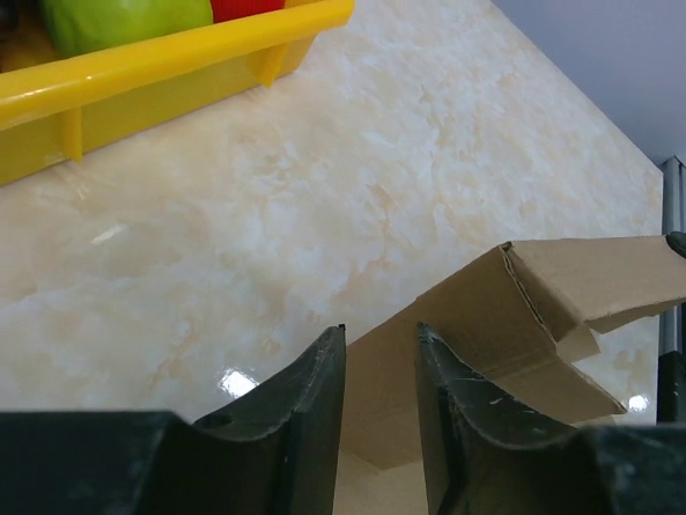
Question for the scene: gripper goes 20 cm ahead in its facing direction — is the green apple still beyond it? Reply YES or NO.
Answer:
NO
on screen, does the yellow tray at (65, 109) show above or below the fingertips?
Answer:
above
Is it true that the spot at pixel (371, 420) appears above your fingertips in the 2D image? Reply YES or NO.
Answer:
NO
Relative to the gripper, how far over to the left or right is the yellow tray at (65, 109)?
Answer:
left: 11.3 cm
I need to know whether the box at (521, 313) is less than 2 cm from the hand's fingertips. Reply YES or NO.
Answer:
NO
